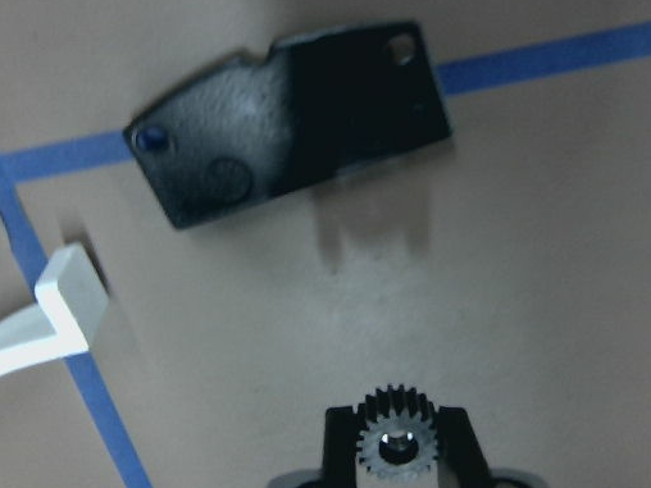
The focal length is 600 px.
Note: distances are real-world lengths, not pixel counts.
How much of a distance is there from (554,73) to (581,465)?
0.17 metres

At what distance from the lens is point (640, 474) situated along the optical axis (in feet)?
0.85

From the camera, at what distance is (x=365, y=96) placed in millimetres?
181

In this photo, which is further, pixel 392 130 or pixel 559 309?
pixel 559 309

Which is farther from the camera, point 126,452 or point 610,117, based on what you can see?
point 126,452

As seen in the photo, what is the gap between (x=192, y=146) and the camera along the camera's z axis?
18.9cm

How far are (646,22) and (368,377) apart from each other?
0.16 metres

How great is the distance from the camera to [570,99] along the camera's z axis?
185mm

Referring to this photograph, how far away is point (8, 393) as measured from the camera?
0.24m

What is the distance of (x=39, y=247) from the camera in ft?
0.70

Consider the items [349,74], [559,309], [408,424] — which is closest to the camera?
[408,424]

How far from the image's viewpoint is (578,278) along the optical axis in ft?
0.70

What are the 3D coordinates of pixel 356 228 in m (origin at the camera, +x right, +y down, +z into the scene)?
(0.011, -0.005, 0.210)

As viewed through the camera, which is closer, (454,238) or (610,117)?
(610,117)

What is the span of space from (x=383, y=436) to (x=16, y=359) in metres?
0.13

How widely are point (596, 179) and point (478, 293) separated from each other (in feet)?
0.19

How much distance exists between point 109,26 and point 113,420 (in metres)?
0.16

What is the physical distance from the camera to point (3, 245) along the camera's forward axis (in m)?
0.21

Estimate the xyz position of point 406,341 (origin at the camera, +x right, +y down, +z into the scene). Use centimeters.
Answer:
(3.1, 3.8, 23.1)

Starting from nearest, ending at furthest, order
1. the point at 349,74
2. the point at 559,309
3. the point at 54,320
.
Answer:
the point at 349,74 < the point at 54,320 < the point at 559,309

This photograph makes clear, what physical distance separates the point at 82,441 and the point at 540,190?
208 mm

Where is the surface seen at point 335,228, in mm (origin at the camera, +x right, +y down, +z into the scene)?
(3, -5, 210)

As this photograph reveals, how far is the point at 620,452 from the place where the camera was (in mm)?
252
